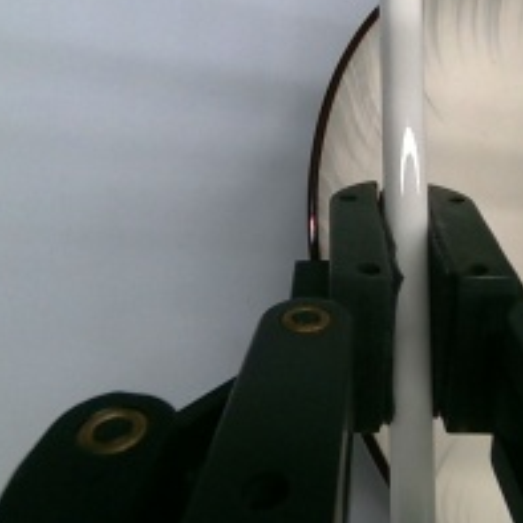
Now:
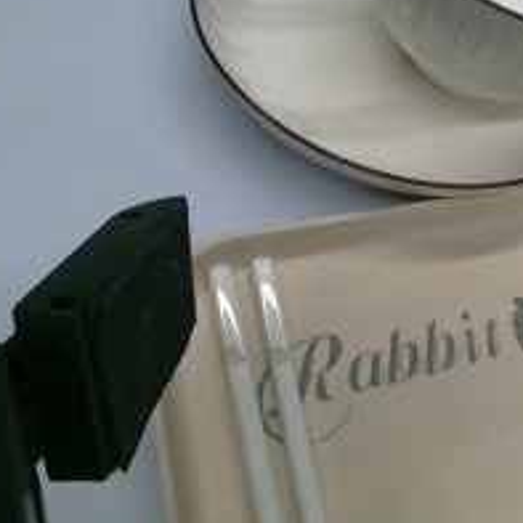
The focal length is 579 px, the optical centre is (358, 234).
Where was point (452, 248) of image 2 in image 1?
out of view
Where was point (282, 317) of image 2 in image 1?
out of view
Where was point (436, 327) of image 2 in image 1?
out of view
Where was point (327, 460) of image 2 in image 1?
out of view
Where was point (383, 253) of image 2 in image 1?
out of view
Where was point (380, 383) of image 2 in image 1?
out of view
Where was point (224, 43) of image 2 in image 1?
hidden
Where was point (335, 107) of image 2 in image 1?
hidden
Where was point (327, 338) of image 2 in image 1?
out of view
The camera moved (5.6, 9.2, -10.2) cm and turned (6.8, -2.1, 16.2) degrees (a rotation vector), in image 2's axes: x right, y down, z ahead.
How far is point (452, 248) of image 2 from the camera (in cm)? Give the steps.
In image 1: out of view, so can't triangulate
Estimated depth ~ 21.3 cm
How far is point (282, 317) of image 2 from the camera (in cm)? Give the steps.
In image 1: out of view, so can't triangulate
Estimated depth ~ 18.3 cm
